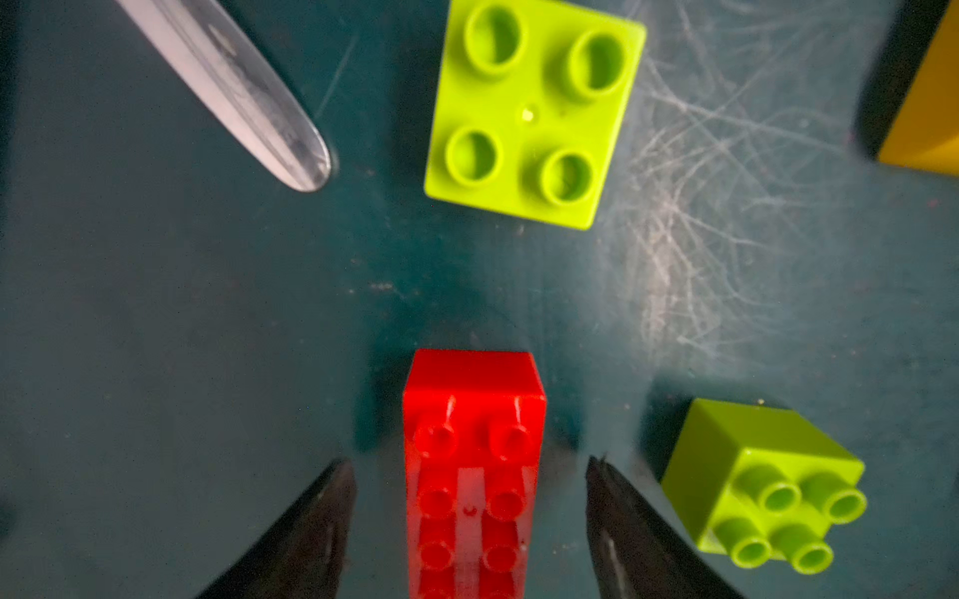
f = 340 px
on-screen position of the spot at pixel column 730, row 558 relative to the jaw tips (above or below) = below
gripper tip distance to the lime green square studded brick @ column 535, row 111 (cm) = 8.8
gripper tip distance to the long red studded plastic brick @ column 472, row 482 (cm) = 2.0
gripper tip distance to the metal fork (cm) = 10.7
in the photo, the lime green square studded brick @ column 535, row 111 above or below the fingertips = above
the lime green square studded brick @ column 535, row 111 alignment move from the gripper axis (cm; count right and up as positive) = (1.1, 8.7)
